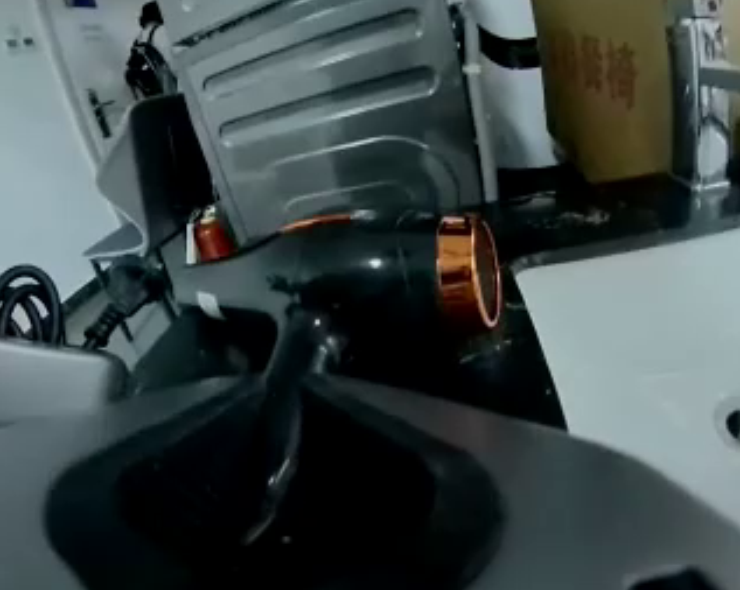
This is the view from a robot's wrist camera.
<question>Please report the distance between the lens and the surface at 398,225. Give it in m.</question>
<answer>approximately 0.162 m</answer>
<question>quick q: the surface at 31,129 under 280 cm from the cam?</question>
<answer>yes</answer>
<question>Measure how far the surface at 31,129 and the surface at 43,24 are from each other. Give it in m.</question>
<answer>approximately 0.668 m</answer>
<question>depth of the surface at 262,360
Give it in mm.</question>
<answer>approximately 244 mm</answer>
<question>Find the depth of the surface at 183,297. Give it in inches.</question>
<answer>approximately 10.0 in</answer>
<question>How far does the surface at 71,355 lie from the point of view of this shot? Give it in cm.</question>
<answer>approximately 9.5 cm</answer>
